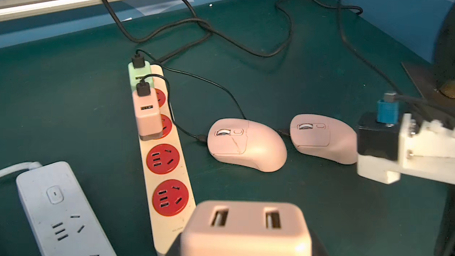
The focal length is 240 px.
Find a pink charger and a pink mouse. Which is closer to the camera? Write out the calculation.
Pink charger: at (243, 234), depth ≈ 7.3 cm
Pink mouse: at (247, 143), depth ≈ 29.4 cm
Depths: 7.3 < 29.4
Closer: pink charger
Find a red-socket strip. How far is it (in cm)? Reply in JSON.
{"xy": [165, 162], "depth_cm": 26.7}
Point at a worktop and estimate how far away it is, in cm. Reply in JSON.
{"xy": [14, 105], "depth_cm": 31.3}
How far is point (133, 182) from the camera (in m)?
0.279
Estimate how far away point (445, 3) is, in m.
0.529
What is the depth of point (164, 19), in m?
0.474
